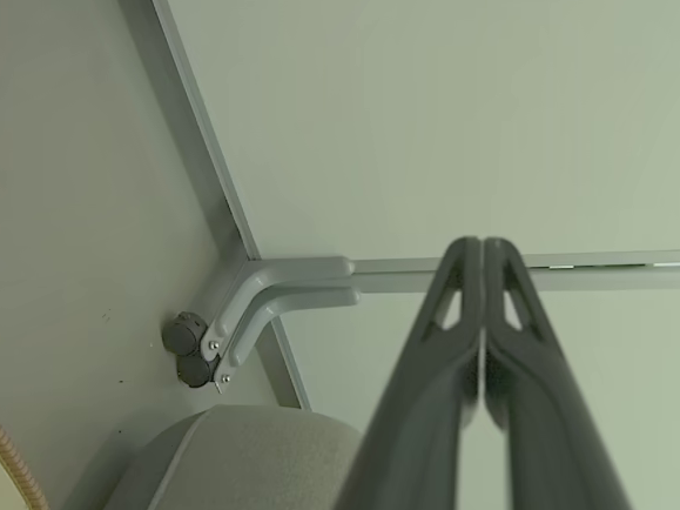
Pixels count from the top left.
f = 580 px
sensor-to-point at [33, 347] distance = 69 cm.
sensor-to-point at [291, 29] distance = 76 cm.
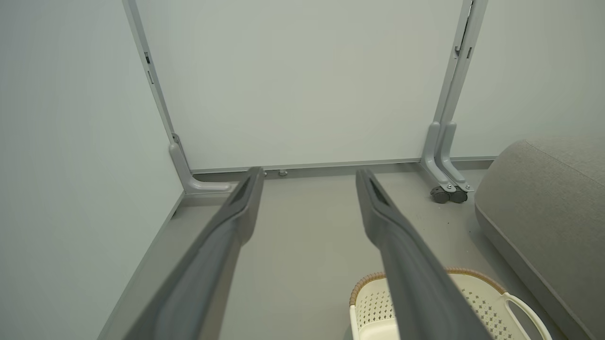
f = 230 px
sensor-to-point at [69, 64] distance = 37 cm.
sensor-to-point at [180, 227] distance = 75 cm.
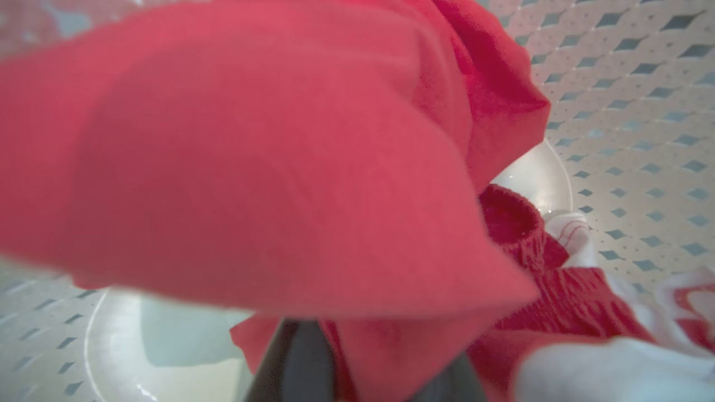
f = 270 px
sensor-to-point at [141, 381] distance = 12 cm.
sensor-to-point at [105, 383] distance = 11 cm.
